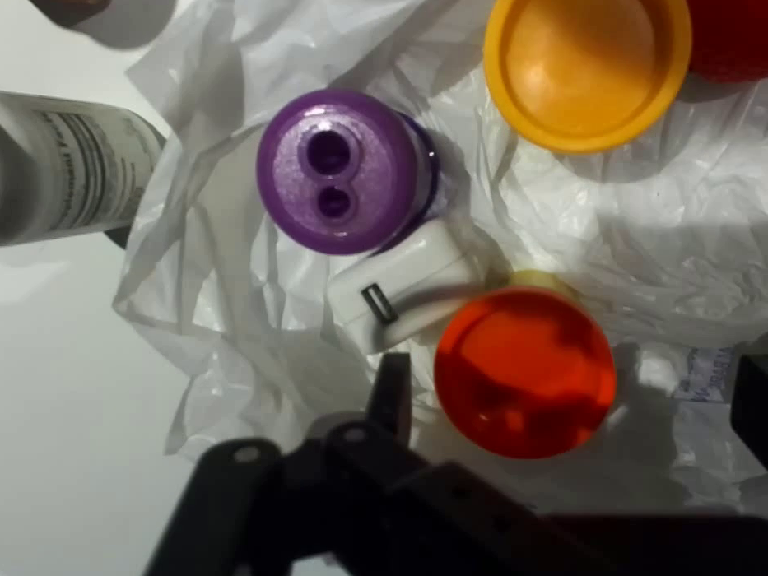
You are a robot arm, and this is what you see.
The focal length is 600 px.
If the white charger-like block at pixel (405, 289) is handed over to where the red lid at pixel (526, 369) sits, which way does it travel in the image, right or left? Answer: right
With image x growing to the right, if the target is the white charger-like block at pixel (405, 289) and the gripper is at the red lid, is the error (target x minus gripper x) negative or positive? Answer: negative
